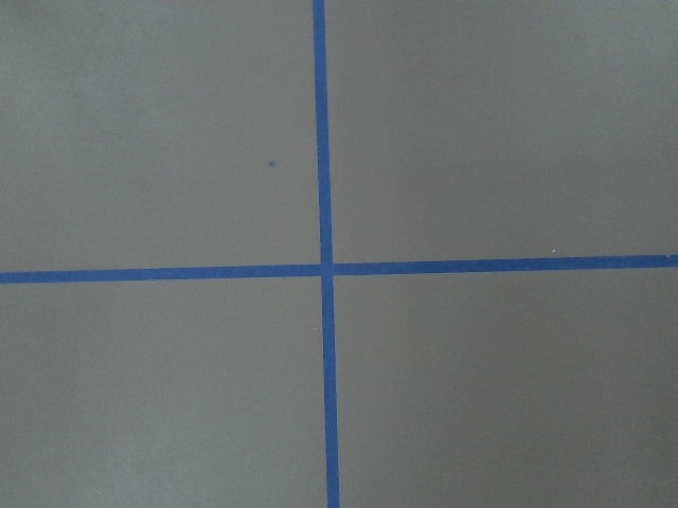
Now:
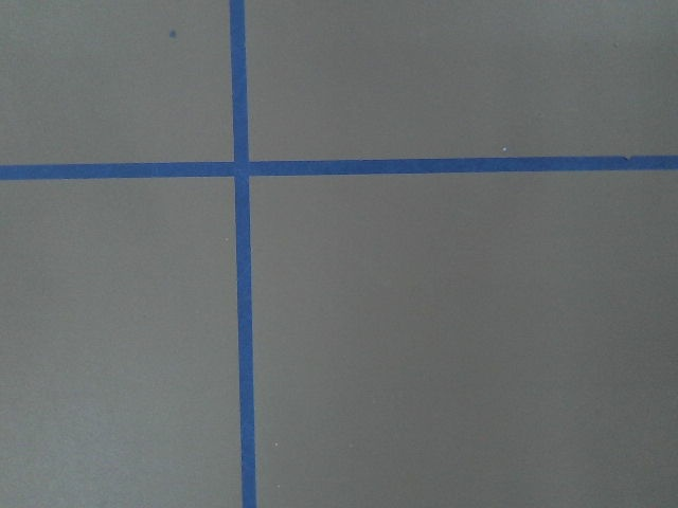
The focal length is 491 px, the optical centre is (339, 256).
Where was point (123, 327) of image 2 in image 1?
[229, 403]
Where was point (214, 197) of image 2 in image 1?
[305, 293]
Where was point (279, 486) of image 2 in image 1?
out of view
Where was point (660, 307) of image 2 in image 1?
out of view
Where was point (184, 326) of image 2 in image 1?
[279, 402]
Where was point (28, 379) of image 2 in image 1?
[150, 446]
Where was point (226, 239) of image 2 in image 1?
[314, 328]
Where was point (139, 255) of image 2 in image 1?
[243, 342]
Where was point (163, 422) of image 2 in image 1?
[261, 486]
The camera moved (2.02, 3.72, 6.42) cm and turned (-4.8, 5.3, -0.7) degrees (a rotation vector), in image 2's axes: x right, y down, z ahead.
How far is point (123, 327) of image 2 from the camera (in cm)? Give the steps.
Same point in image 1: (229, 403)
Lens distortion: small
Without the rotation = (229, 403) rotated by (4.8, -5.3, 0.7) degrees = (181, 361)
Disparity in x = 181 - 123 = 58 px
Pixels from centre = 181 - 339 = -158 px
Depth = (focal length * move right - pixels from centre * move ahead) / disparity = (491 * 2.02 - (-158) * 6.42) / 58 = (991.82 - (-1014.36)) / 58 = 2006.18 / 58 = 34.6 cm
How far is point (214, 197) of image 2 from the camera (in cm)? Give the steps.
Same point in image 1: (305, 293)
Lens distortion: small
Without the rotation = (305, 293) rotated by (4.8, -5.3, 0.7) degrees = (259, 251)
Disparity in y = 251 - 197 = 54 px
Pixels from centre = 251 - 256 = -5 px
Depth = (focal length * move down - pixels from centre * move ahead) / disparity = (491 * 3.72 - (-5) * 6.42) / 54 = (1826.52 - (-32.1)) / 54 = 1858.62 / 54 = 34.4 cm
